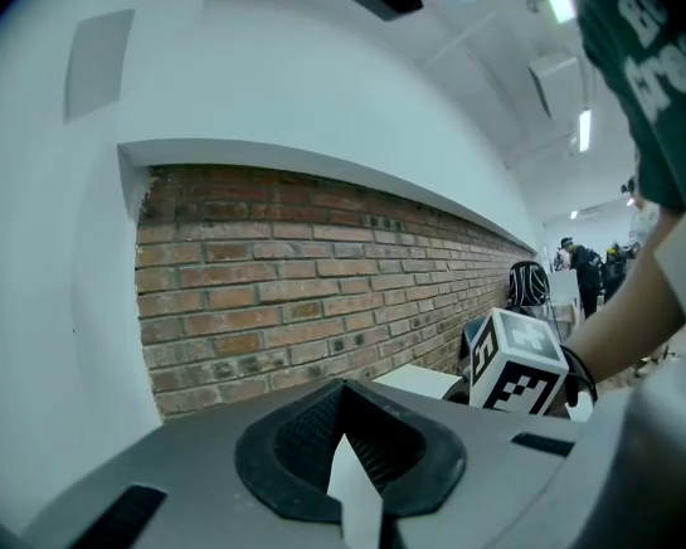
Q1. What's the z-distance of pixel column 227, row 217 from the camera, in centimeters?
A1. 45.2 centimeters

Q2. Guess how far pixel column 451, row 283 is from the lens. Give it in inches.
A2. 36.5 inches

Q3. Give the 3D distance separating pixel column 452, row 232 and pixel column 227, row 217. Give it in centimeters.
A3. 111.6 centimeters

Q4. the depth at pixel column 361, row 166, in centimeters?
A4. 53.5 centimeters

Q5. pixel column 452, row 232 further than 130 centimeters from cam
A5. no

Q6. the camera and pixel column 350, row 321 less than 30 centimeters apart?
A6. no

